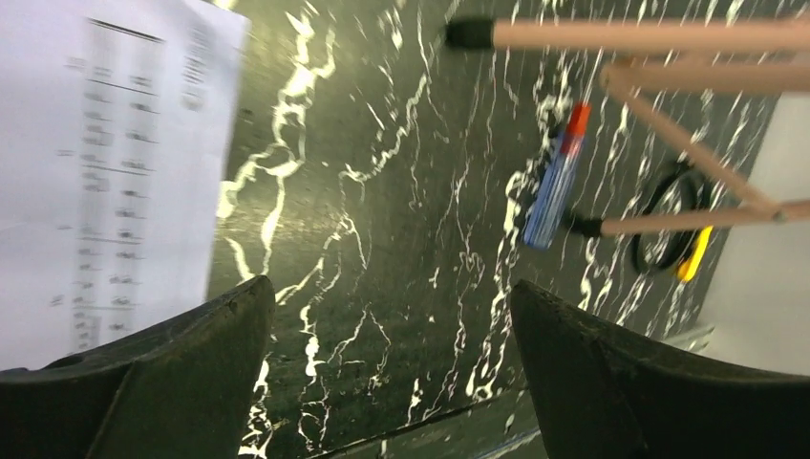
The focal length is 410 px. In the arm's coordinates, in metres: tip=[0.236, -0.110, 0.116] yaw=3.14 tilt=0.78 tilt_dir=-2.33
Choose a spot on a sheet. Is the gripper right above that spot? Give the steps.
Sheet: pixel (119, 69)
Spot straight below the gripper: (288, 214)
Error right in the image ≈ -0.067 m
Error up in the image ≈ 0.073 m
Image right, in the arm's axes = (cos(yaw), sin(yaw)) = (cos(3.14), sin(3.14)) = (-1.000, 0.002)
Image up, in the arm's axes = (-sin(yaw), cos(yaw)) = (-0.002, -1.000)
Move = error right · image right + error up · image up = -0.067 · (-1.000, 0.002) + 0.073 · (-0.002, -1.000) = (0.067, -0.073) m
Target = tip + move = (0.236, -0.110) + (0.067, -0.073) = (0.303, -0.183) m
Length of the move = √(0.067² + (-0.073)²) = 0.099 m
Lined up (within 0.02 m)? 0.099 ≥ 0.02, so no
